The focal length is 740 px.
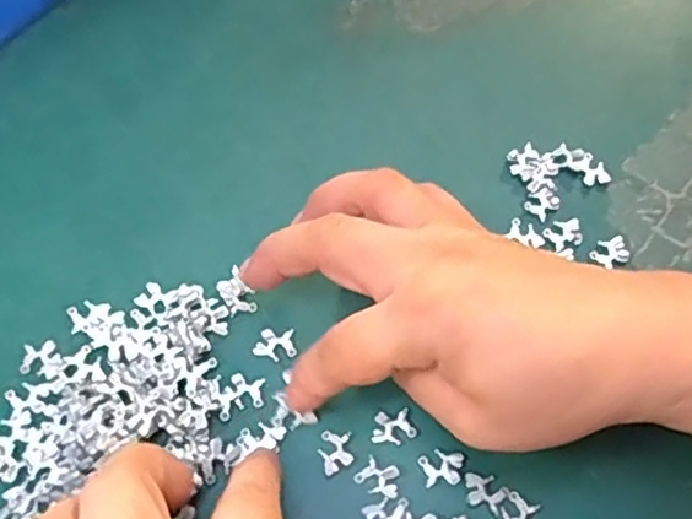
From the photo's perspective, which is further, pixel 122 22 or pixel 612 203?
pixel 122 22

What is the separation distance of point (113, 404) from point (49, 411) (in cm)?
2.8

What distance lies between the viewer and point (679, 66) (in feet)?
1.129

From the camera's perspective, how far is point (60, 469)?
0.877ft

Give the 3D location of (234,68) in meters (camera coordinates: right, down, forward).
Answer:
(-0.052, -0.090, 0.350)

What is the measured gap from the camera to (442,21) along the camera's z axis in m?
0.355

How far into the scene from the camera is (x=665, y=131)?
0.328 meters

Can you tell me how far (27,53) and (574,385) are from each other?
28.9 cm

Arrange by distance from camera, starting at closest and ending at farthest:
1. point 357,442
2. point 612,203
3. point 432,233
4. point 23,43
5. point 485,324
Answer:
point 485,324, point 432,233, point 357,442, point 612,203, point 23,43

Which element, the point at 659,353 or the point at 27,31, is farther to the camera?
the point at 27,31

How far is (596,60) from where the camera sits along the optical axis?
0.344 metres

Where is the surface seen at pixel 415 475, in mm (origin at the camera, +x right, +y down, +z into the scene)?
(25, 78, 267)

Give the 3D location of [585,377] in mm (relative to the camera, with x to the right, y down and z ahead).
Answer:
(71, 35, 217)

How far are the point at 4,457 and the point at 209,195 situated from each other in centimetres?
12.7

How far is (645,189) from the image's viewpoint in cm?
31.7

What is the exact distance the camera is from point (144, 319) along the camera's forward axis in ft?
0.964

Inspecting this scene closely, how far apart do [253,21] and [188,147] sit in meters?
0.076

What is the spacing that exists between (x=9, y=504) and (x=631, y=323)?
0.220 meters

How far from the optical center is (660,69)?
1.126 ft

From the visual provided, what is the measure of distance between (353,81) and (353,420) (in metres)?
0.159

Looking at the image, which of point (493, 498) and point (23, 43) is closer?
point (493, 498)

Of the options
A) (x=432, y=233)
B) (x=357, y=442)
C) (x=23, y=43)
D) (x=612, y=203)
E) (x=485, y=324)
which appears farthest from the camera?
(x=23, y=43)

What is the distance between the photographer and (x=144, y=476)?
0.706ft
